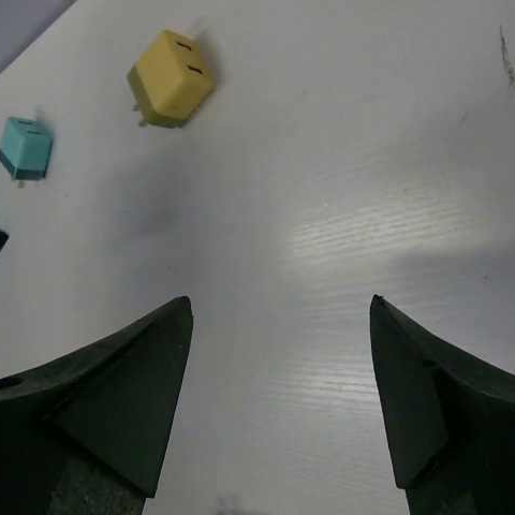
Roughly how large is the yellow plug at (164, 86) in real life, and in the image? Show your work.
Real span ≈ 5.6 cm
Edges: (141, 115), (197, 47)
Span in the image = √((197 - 141)² + (115 - 47)²) = 88 px
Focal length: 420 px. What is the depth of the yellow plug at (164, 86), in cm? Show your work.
Distance = focal length · real span / span in the image = 420 · 5.6 / 88 = 26.7 cm
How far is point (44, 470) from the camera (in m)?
0.065
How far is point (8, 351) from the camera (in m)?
0.500
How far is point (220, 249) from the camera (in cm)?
27.9
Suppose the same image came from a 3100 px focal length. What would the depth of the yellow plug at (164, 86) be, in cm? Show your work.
Distance = focal length · real span / span in the image = 3100 · 5.6 / 88 = 197.3 cm
